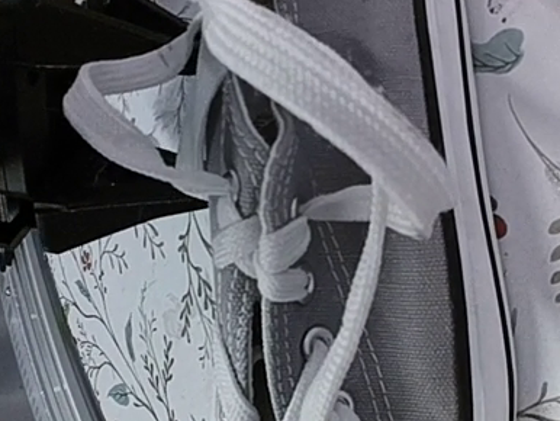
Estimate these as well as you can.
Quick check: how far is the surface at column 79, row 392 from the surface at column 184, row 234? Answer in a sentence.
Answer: Measured in 3D, the distance from the surface at column 79, row 392 to the surface at column 184, row 234 is 21.4 centimetres.
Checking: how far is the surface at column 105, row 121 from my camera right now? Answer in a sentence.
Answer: The surface at column 105, row 121 appears at a camera distance of 11.7 centimetres.
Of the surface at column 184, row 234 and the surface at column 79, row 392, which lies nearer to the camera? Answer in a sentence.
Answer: Checking the surface at column 184, row 234 against the surface at column 79, row 392, the one with less depth is the surface at column 184, row 234.
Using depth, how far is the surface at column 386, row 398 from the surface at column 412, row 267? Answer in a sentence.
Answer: As the crow flies, the surface at column 386, row 398 to the surface at column 412, row 267 is 3.1 centimetres.
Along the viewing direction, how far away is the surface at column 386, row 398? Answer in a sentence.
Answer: The surface at column 386, row 398 sits 10.8 centimetres from the camera.
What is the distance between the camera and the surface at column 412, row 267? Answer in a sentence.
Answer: The scene depth at the surface at column 412, row 267 is 10.8 centimetres.
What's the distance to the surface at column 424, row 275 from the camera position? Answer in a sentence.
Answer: Along the camera's viewing axis, the surface at column 424, row 275 is 10.8 centimetres out.
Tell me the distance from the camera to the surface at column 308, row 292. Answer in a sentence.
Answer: Looking through the camera, the surface at column 308, row 292 is about 10.2 centimetres away.
